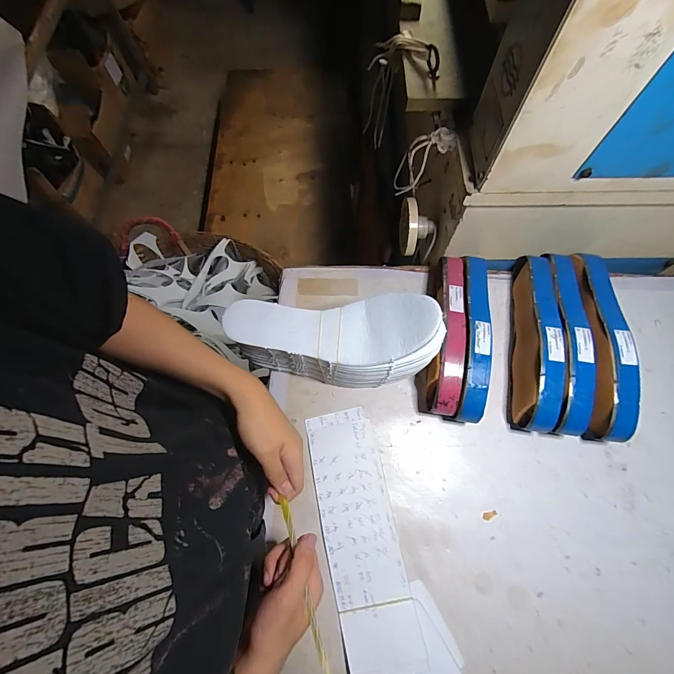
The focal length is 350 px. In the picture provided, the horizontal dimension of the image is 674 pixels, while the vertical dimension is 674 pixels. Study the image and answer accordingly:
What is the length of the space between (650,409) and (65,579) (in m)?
0.722

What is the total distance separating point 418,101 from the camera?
0.472m

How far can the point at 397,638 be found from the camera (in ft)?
1.421

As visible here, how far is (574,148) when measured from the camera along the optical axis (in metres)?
0.383

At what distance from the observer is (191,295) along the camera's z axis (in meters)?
0.965

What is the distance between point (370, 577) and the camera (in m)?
0.462

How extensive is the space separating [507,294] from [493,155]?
27.3 cm

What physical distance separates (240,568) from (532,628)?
1.287ft

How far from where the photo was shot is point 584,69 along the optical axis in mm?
307

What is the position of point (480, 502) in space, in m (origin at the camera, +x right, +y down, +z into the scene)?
(0.201, 0.232, 0.492)

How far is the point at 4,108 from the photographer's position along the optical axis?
1221 mm

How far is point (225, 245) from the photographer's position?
1032 millimetres

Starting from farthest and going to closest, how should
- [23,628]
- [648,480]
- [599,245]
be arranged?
[599,245] > [648,480] > [23,628]

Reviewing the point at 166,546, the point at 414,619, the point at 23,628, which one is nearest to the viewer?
the point at 23,628

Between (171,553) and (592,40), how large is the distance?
0.530m

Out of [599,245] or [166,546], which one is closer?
[166,546]

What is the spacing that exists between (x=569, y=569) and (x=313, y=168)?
1596mm

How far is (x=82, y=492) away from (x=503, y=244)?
0.607 meters

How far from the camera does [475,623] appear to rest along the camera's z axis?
0.448m

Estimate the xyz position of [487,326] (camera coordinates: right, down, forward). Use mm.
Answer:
(210, -14, 491)

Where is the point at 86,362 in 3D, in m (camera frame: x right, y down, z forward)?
(-0.194, 0.019, 0.271)

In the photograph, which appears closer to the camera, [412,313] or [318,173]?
[412,313]

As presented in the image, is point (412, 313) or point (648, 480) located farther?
point (648, 480)
